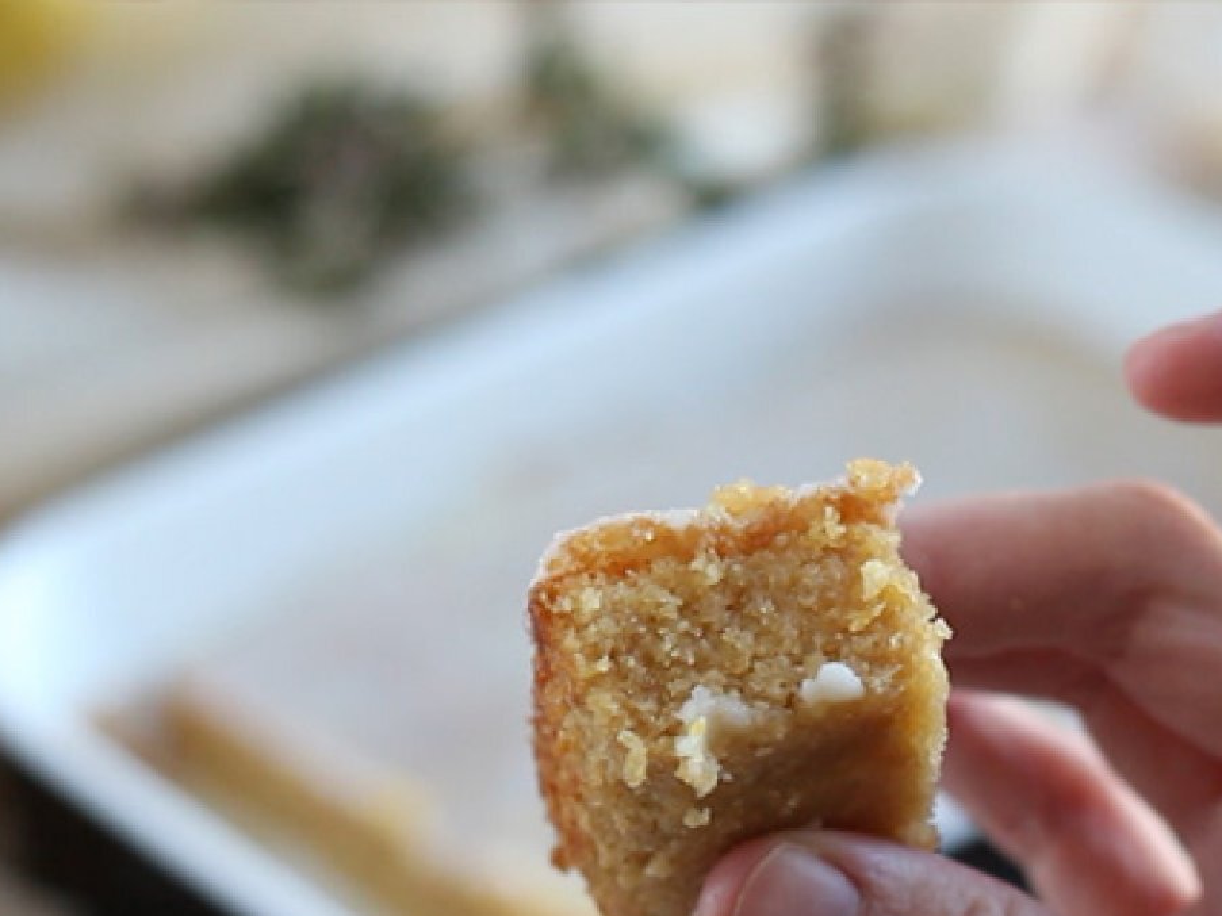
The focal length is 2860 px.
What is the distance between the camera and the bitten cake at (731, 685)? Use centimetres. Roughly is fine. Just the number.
28
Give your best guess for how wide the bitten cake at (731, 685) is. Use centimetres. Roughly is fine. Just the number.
5
